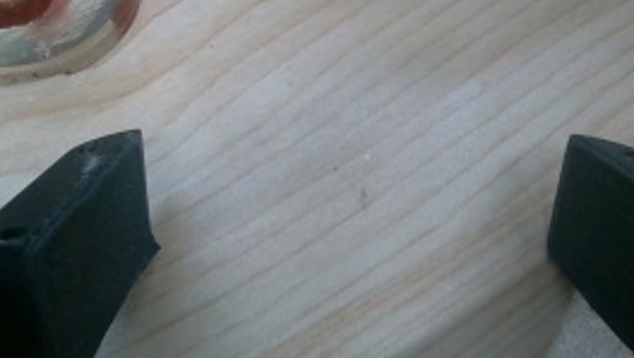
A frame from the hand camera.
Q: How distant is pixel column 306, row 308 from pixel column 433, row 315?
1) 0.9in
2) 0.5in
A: 1
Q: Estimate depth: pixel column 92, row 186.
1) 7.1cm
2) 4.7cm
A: 1
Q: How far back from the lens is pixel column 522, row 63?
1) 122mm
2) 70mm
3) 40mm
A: 1
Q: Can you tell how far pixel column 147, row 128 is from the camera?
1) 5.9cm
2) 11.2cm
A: 2
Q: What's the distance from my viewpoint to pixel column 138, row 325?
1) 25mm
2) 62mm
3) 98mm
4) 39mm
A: 3
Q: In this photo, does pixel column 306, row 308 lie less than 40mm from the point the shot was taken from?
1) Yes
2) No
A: 2
